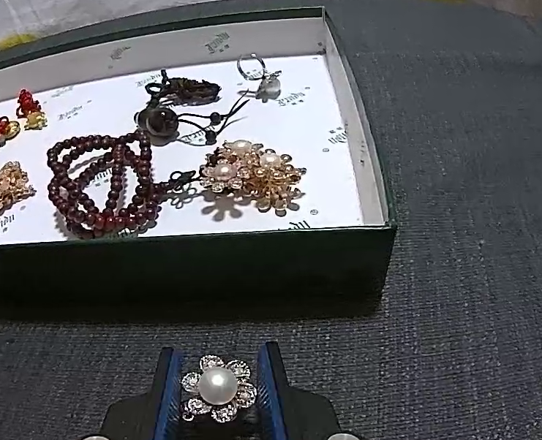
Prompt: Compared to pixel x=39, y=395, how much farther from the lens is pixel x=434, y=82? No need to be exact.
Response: Roughly 13 cm farther from the camera.

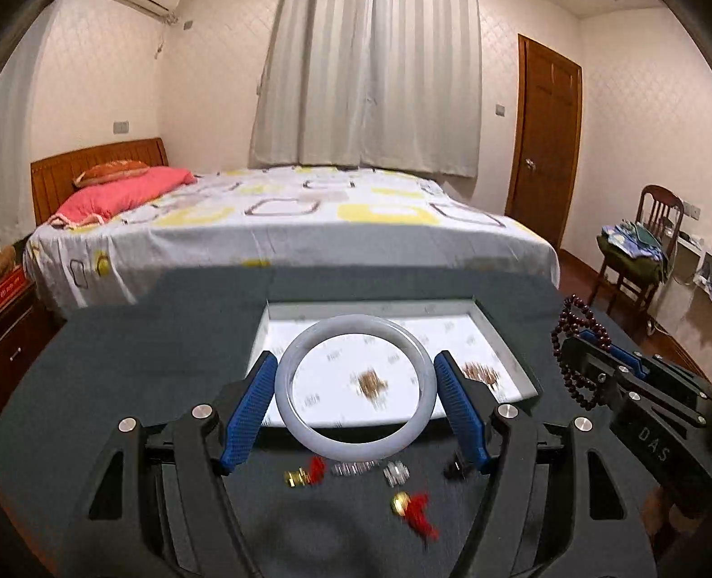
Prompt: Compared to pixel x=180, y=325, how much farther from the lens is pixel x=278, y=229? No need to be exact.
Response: Roughly 25 cm farther from the camera.

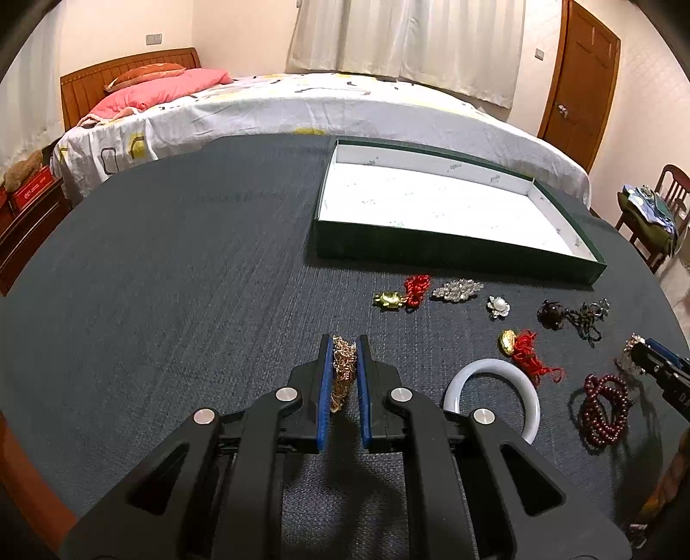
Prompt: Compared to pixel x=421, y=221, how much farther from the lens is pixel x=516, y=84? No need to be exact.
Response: Roughly 105 cm farther from the camera.

